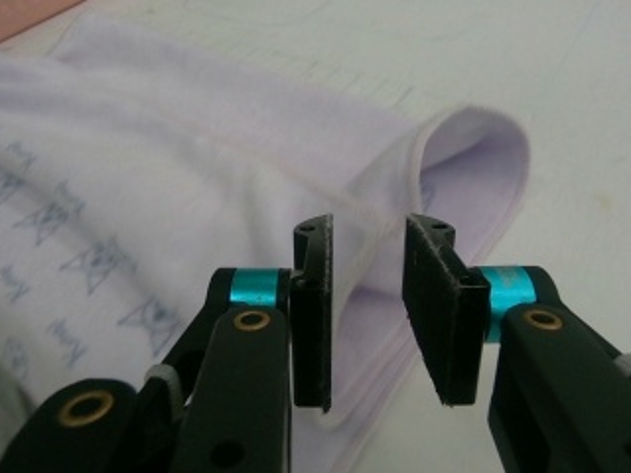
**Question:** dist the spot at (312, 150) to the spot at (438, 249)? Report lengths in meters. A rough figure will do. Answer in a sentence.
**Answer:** Measured point to point, the spot at (312, 150) and the spot at (438, 249) are 0.17 meters apart.

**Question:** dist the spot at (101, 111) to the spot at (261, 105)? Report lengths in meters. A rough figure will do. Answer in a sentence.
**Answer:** Measured point to point, the spot at (101, 111) and the spot at (261, 105) are 0.09 meters apart.

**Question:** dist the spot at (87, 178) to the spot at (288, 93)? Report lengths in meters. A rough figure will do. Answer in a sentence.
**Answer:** Measured point to point, the spot at (87, 178) and the spot at (288, 93) are 0.13 meters apart.

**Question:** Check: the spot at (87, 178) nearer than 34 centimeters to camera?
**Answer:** Yes.

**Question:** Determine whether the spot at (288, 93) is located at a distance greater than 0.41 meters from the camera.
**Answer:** No.

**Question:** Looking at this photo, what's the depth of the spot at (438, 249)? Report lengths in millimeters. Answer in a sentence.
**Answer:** The z-distance from the camera to the spot at (438, 249) is 85 millimeters.

